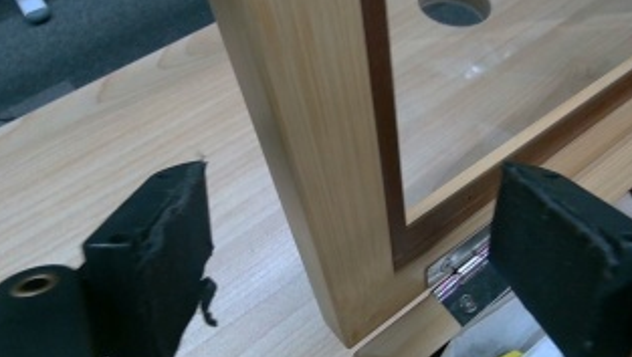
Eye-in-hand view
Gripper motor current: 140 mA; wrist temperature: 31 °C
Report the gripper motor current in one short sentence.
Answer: The gripper motor current is 140 mA.
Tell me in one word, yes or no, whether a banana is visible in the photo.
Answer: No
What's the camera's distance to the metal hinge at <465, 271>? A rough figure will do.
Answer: Roughly 12 cm.
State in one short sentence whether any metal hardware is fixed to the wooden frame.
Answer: Yes, there is a metal hinge on the frame.
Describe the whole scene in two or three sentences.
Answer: A light wooden frame with a darker brown inner edge and a clear panel stands over a pale wood-grain surface, with a metal hinge near its lower corner. Dark gripper fingers reach in from the left and right edges. A dark grey textured area is visible at the upper left.
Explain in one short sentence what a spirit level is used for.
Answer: A spirit level is used to check whether a surface is perfectly horizontal or vertical.
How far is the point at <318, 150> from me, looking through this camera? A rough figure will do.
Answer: Roughly 8 cm.
